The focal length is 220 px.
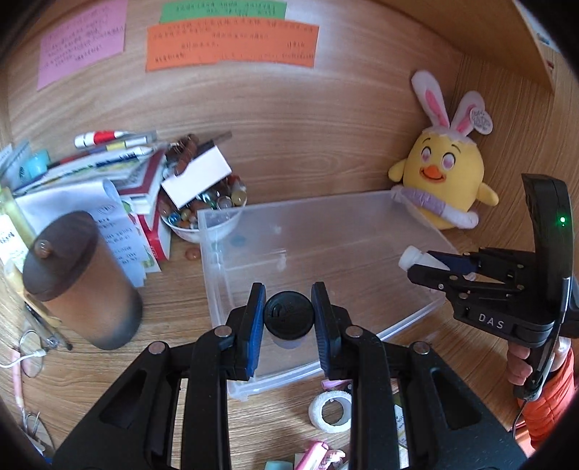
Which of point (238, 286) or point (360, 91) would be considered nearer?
point (238, 286)

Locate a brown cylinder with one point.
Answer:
[81,278]

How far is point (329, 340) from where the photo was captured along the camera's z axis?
71 millimetres

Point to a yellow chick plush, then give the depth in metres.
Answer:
(445, 177), 0.274 metres

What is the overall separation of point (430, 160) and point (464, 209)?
0.320 ft

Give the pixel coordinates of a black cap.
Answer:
[288,314]

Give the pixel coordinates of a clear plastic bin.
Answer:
(362, 213)

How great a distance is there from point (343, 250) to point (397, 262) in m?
0.082

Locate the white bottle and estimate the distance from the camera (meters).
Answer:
(419, 259), 0.183 meters

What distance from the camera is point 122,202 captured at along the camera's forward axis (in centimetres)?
15.7

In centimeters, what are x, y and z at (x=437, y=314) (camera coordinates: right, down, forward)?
(18.8, 10.3, 22.4)

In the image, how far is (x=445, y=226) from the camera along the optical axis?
0.996ft

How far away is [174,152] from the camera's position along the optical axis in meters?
0.222

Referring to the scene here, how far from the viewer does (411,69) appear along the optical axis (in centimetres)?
25.2

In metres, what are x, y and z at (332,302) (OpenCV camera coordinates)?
(0.048, 0.075, 0.233)

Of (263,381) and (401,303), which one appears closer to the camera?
(263,381)

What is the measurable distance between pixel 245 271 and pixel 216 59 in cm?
25.7

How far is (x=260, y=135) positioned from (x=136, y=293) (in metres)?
0.248

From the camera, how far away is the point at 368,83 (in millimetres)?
264

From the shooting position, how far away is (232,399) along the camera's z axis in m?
0.147

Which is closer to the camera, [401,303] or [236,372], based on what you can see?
[236,372]

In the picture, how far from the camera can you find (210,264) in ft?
0.521
